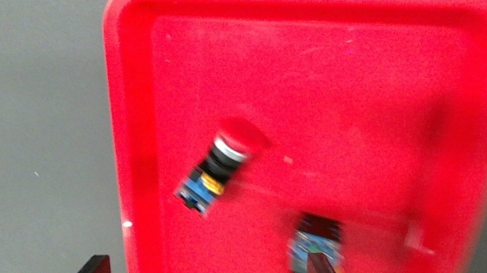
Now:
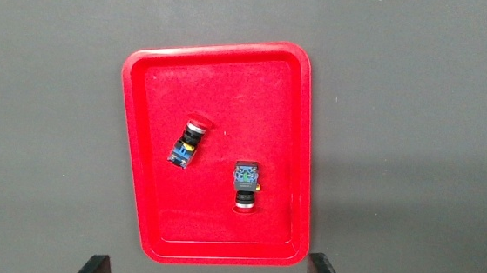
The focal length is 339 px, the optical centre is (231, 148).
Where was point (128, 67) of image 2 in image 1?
[113, 14]
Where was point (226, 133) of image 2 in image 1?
[291, 161]
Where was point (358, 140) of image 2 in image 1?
out of view
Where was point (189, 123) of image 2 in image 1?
[218, 139]
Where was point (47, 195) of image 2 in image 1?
[13, 199]
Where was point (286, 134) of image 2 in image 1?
[417, 186]
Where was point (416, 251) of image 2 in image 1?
out of view
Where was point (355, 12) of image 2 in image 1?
out of view
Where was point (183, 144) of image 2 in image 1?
[202, 176]
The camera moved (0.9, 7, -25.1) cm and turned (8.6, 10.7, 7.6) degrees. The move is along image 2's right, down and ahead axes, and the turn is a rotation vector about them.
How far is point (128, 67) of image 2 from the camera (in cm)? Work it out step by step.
Same point in image 1: (113, 14)
Lens distortion: small
With the camera's turn undone = (113, 14) rotated by (-8.6, -10.7, -7.6) degrees = (29, 82)
Disparity in x = 29 - 128 = -99 px
Pixels from centre = 29 - 231 = -202 px
Depth = (focal length · move right - pixels from centre · move ahead) / disparity = (339 · 0.9 - (-202) · (-25.1)) / (-99) = (305.1 - 5070.2) / (-99) = -4765.1 / (-99) = 48.1 cm
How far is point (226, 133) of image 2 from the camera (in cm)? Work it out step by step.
Same point in image 1: (291, 161)
Lens distortion: small
With the camera's turn undone = (291, 161) rotated by (-8.6, -10.7, -7.6) degrees = (232, 208)
Disparity in y = 208 - 133 = 75 px
Pixels from centre = 208 - 148 = 60 px
Depth = (focal length · move down - pixels from centre · move ahead) / disparity = (339 · 7 - 60 · (-25.1)) / 75 = (2373 - (-1506)) / 75 = 3879 / 75 = 51.7 cm
